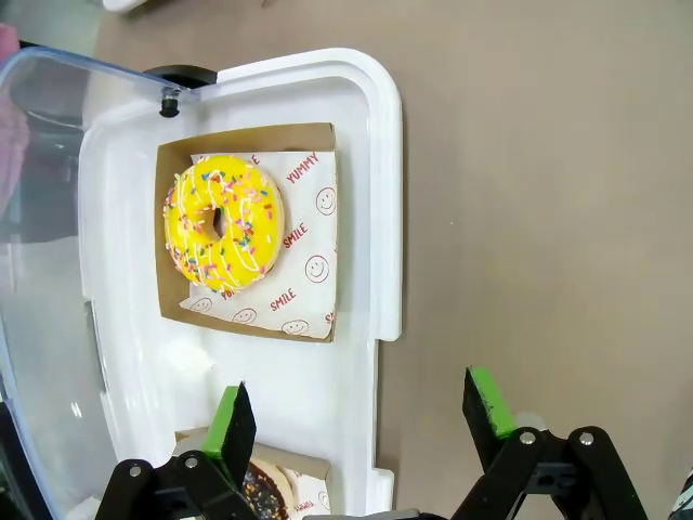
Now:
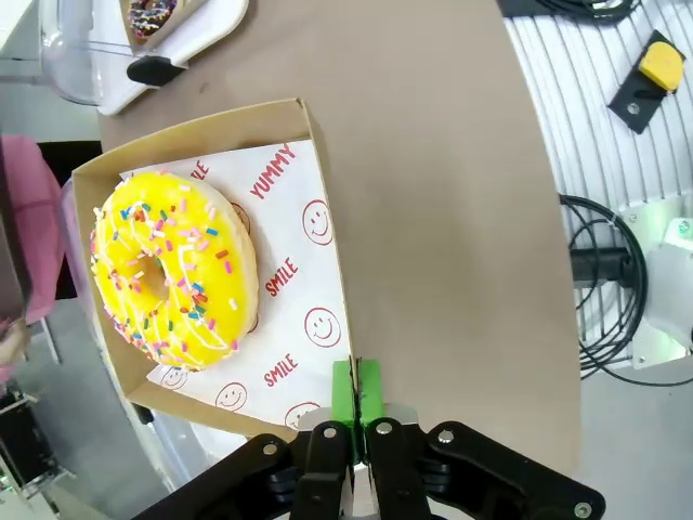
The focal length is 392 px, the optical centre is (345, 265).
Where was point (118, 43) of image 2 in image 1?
out of view
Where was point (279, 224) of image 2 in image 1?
moved
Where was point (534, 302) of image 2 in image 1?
[659, 459]
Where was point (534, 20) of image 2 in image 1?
out of view
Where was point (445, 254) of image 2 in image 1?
[591, 380]
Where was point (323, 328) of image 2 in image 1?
moved
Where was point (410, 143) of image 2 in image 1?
[602, 199]
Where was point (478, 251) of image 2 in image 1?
[631, 386]
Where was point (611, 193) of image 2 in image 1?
out of view
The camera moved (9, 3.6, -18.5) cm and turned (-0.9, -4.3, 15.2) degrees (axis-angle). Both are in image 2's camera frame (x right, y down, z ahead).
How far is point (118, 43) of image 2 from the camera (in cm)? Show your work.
Same point in image 1: out of view, so can't triangulate
Estimated depth ≈ 46.9 cm
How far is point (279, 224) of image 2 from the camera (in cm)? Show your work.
Same point in image 1: it moved, so can't triangulate
Estimated depth ≈ 15.7 cm
